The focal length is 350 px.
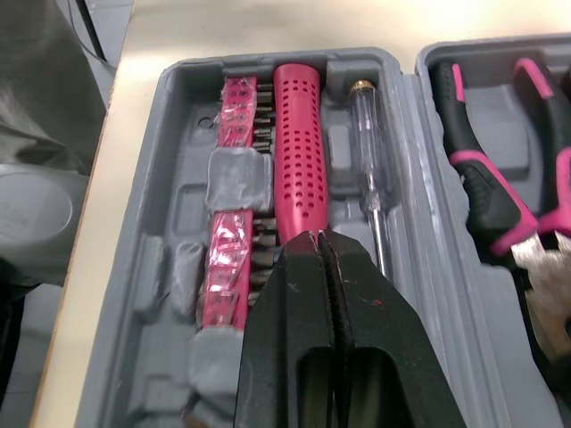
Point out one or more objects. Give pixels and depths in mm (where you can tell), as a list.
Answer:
- pink hammer (299, 152): 147 mm
- clear-handled screwdriver (368, 152)

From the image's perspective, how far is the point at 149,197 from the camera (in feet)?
0.487

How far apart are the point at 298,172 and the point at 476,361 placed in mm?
90

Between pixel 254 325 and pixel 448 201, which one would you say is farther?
pixel 448 201

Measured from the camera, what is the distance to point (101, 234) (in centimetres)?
16.0

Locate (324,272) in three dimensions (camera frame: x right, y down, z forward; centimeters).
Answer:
(0.8, 1.2, 7.0)

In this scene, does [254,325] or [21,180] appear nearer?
[254,325]

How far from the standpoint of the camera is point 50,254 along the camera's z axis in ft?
0.861

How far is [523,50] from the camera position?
16.7 centimetres

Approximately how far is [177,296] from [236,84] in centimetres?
10.8

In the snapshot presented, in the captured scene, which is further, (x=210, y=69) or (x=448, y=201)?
(x=210, y=69)

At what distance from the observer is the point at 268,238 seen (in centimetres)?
13.9

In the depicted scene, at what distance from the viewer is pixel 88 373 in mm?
117

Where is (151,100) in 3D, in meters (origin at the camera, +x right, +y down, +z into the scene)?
(-0.074, -0.063, 0.194)

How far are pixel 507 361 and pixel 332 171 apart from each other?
0.305 ft

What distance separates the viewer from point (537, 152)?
0.481 ft

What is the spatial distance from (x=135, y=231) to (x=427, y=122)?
131 mm

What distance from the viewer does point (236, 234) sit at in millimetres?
138
